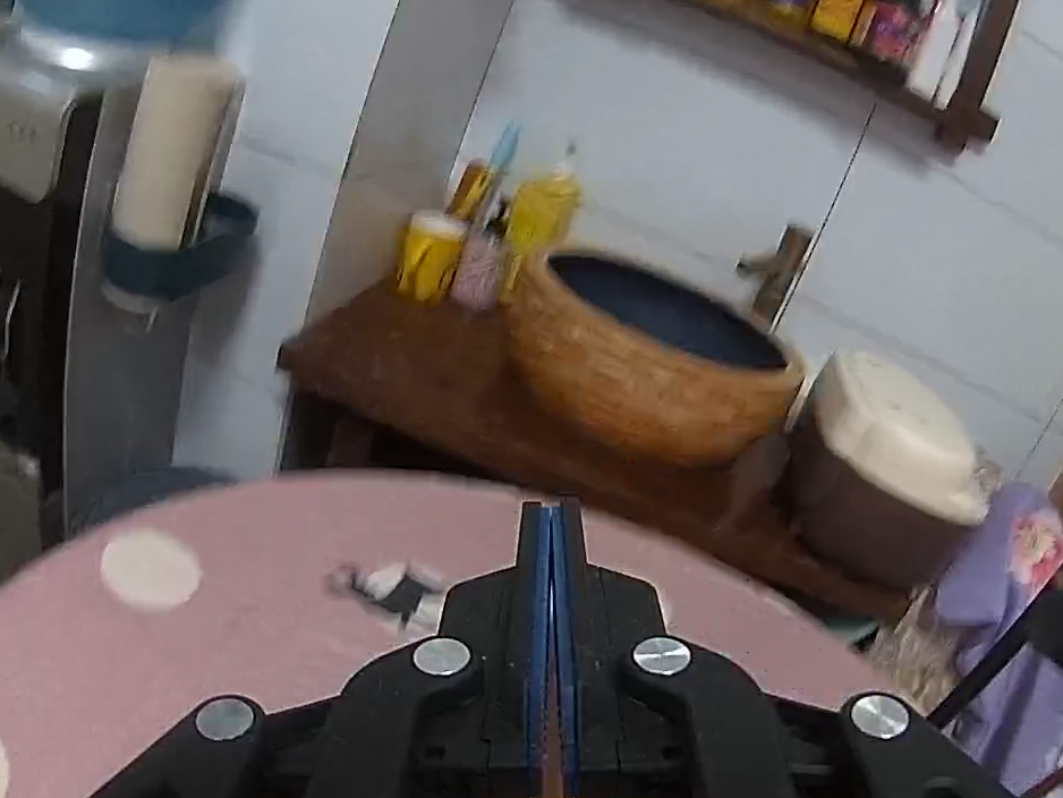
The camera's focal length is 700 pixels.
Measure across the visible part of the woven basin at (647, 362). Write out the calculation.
Physical span ≈ 34.4 cm
Edges: (511, 301), (780, 426)
Span in pixels = √((780 − 511)² + (426 − 301)²) = 297 px
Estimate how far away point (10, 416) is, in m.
0.629
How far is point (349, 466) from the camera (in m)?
0.789
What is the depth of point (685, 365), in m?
0.700
